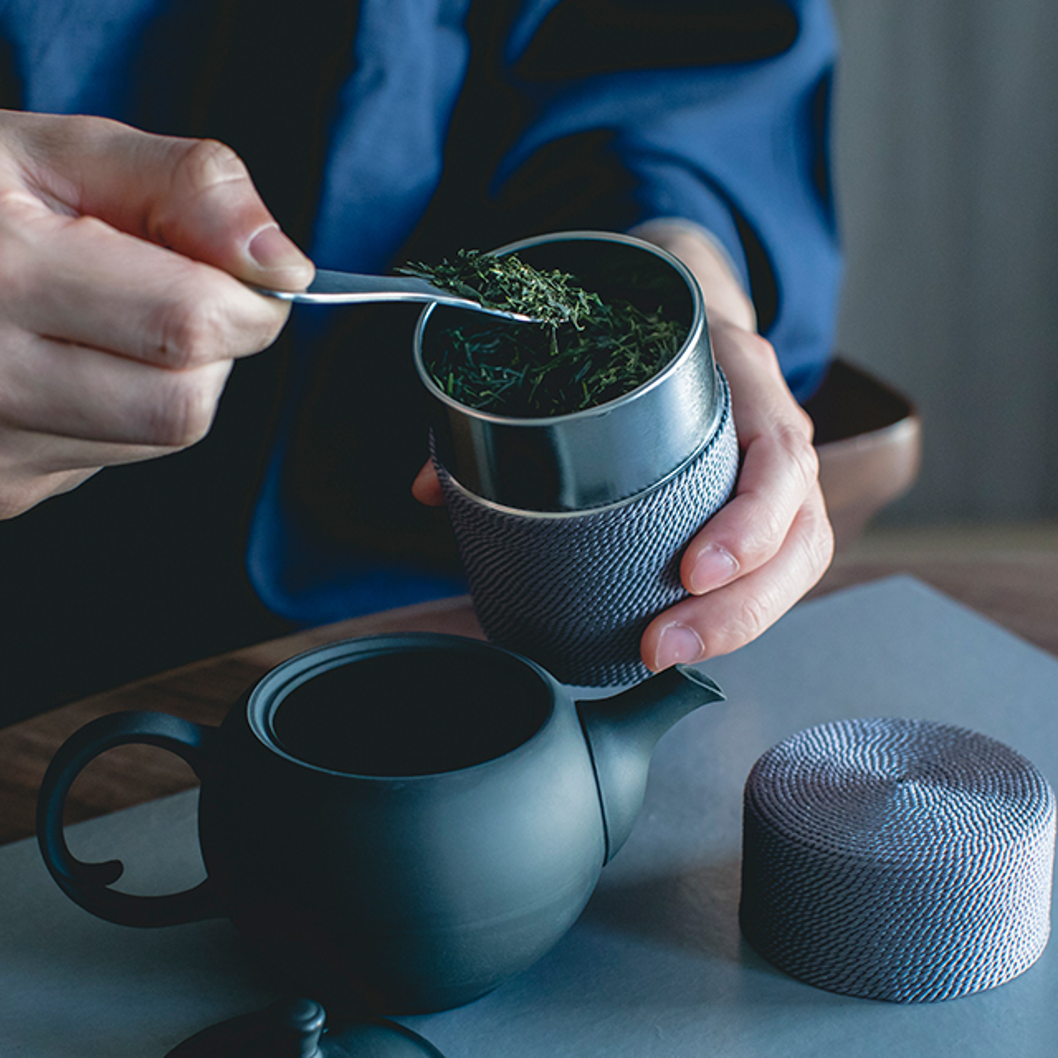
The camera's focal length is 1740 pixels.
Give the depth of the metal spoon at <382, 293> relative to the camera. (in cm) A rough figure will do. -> 45 cm, roughly.
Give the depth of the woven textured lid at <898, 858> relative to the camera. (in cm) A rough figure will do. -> 45 cm, roughly.
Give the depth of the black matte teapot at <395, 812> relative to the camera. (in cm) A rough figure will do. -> 42 cm, roughly.
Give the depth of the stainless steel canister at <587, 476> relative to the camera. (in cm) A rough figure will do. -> 46 cm, roughly.
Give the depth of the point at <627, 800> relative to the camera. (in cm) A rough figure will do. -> 46 cm, roughly.
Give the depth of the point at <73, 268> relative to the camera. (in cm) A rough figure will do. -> 43 cm, roughly.
